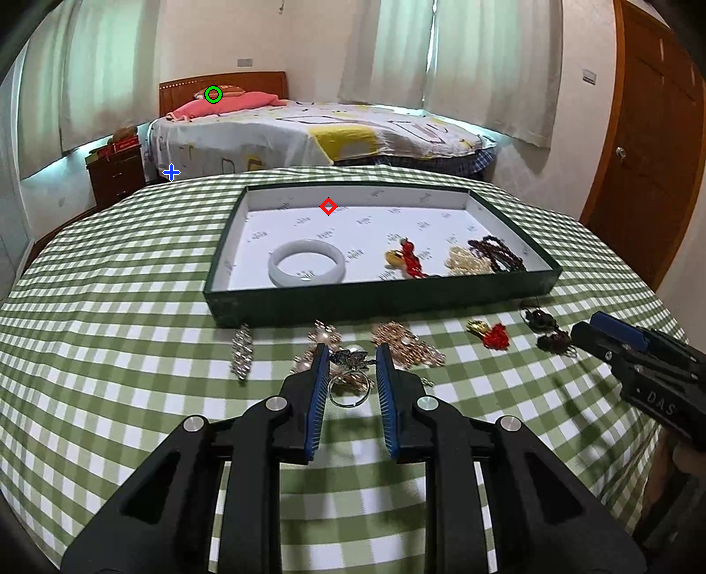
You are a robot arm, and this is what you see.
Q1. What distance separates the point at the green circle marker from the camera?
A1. 1550 millimetres

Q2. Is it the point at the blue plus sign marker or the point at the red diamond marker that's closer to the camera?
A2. the point at the red diamond marker

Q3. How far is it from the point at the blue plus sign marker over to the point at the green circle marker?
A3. 892 millimetres

